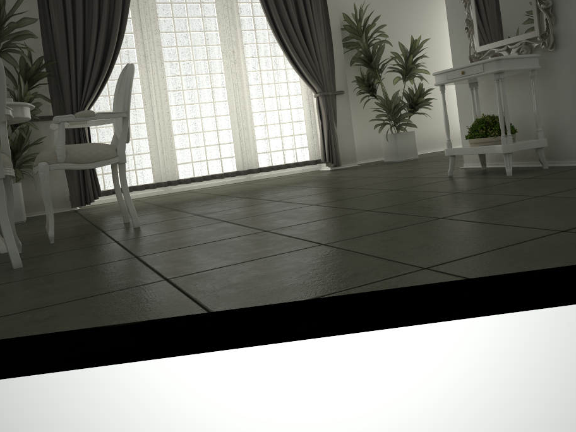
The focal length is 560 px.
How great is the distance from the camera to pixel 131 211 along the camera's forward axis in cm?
354

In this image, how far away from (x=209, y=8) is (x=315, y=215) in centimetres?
403

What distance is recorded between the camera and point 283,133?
259 inches

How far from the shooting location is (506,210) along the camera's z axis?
2421mm

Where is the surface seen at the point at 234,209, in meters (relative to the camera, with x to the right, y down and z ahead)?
(-0.37, -0.05, 3.87)

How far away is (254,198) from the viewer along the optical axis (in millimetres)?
4459

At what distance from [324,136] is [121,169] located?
3.48 meters

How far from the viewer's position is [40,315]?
169 cm

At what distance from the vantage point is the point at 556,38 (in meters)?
3.75

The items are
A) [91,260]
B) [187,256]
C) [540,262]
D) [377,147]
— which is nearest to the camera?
[540,262]

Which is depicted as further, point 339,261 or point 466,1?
point 466,1

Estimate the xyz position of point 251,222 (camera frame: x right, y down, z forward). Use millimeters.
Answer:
(-199, 35, 3085)

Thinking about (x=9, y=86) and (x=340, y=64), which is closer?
(x=9, y=86)

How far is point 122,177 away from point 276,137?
331 centimetres

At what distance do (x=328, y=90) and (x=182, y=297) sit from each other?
5.30 m

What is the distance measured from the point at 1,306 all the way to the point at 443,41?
7494 mm

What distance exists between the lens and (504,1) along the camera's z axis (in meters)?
3.99

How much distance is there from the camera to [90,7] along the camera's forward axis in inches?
216

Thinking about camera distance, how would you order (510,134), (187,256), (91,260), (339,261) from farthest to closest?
(510,134), (91,260), (187,256), (339,261)

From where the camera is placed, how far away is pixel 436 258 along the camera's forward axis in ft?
5.69

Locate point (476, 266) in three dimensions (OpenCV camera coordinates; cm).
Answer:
(53, 14, 157)

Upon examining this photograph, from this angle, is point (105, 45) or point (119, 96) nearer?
point (119, 96)

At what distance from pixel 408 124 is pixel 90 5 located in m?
3.85
